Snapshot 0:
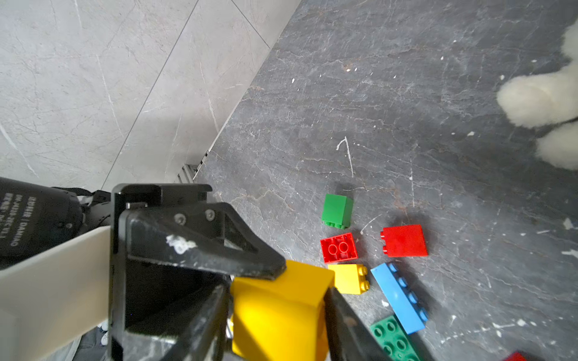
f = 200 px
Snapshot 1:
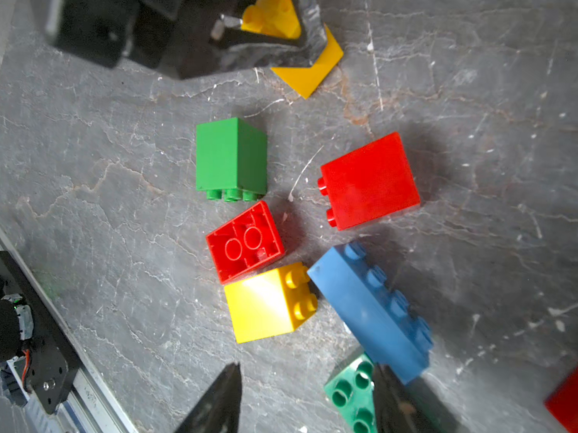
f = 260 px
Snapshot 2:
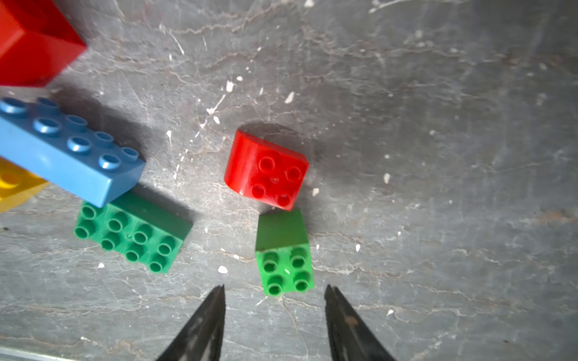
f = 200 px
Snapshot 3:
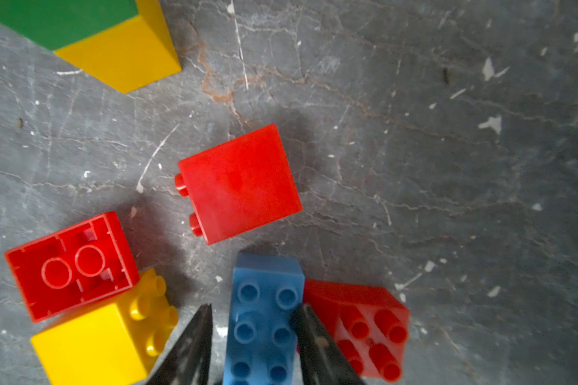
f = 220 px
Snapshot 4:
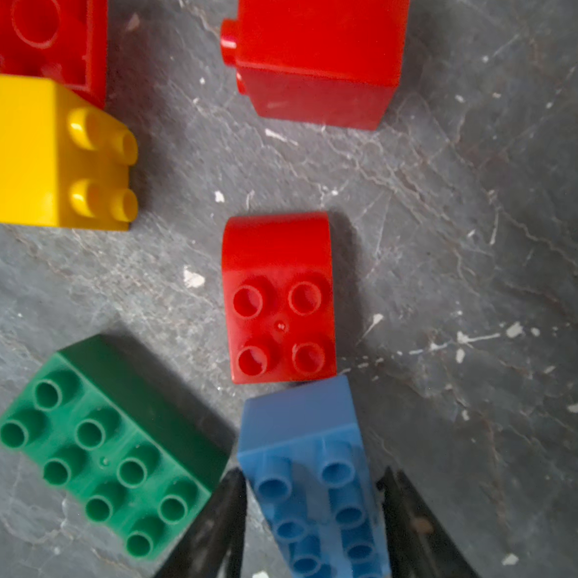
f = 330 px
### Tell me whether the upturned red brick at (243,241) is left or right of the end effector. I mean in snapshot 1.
Left!

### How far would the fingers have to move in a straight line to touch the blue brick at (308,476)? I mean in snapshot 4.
Looks like 0.5 in.

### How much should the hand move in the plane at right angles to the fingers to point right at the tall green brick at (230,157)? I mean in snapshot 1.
I'd say 1.9 in left and 2.2 in up.

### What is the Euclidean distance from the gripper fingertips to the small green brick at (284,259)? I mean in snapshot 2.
The small green brick at (284,259) is 1.0 in away.

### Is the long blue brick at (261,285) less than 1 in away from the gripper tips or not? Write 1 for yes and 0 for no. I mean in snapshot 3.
1

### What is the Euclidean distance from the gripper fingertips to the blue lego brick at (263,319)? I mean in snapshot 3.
I estimate 0.1 in.

